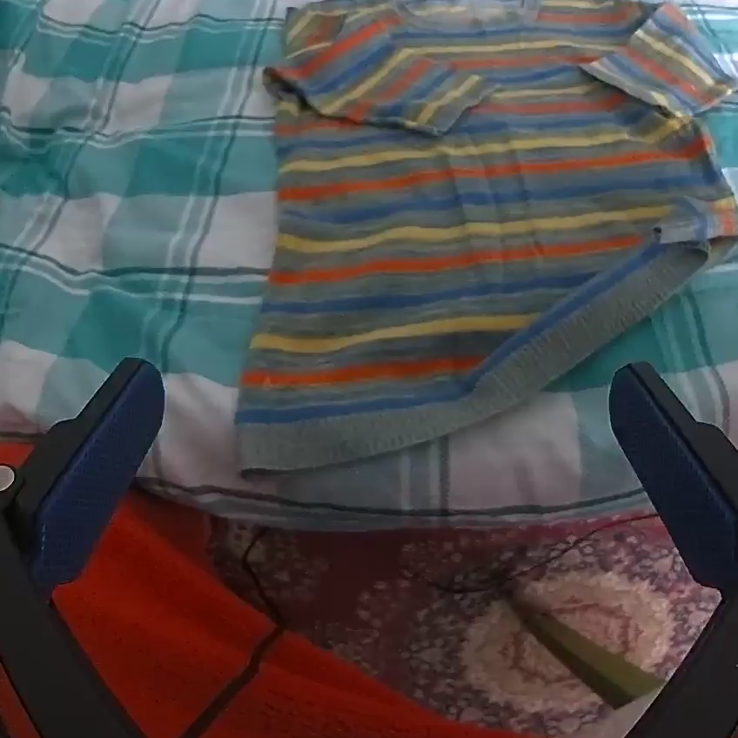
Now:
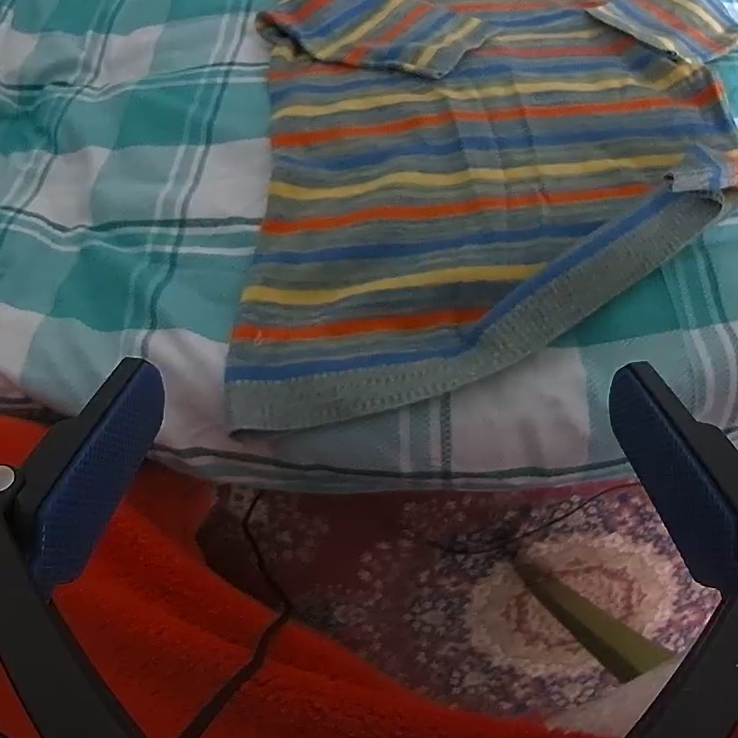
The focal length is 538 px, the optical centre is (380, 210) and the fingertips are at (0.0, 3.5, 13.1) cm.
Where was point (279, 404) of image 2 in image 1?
[286, 446]
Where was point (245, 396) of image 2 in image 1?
[255, 438]
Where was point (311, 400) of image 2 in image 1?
[317, 442]
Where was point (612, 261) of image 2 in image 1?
[603, 310]
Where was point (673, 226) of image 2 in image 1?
[661, 276]
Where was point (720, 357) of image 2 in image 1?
[706, 398]
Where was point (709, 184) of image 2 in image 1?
[696, 235]
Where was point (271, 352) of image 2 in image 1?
[278, 397]
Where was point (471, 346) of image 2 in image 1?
[468, 392]
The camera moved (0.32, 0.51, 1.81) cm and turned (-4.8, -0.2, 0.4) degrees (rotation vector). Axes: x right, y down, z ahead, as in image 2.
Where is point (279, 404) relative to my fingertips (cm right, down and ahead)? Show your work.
Match in image 1: (286, 446)
Lens distortion: significant, but it mostly cancels in the depth
With the camera's turn undone = (286, 446) rotated by (4.8, 0.2, -0.4) degrees = (292, 395)
Disparity in x = 292 - 279 = 13 px
Pixels from centre = 292 - 380 = -88 px
Depth = (focal length * move right - pixels from centre * move ahead) / disparity = (538 * 0.32 - (-88) * 1.81) / 13 = (172.16 - (-159.28)) / 13 = 331.44 / 13 = 25.5 cm
Right of the camera ≈ -5.1 cm
Down from the camera ≈ 9.8 cm
From the fingertips = (right, down, depth) - fingertips = (-5.1, 9.8, 25.5) - (0.0, 3.5, 13.1) = (-5.1, 6.3, 12.4) cm
Between the fingers? no
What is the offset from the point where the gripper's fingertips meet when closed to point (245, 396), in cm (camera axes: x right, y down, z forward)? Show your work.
Match in image 1: (255, 438)
Lens distortion: too large to triangulate
Depth ≈ 26.1 cm
Right of the camera ≈ -7.0 cm
Down from the camera ≈ 9.7 cm
From the fingertips = (right, down, depth) - fingertips = (-7.0, 9.7, 26.1) - (0.0, 3.5, 13.1) = (-7.0, 6.2, 13.0) cm
Between the fingers? no
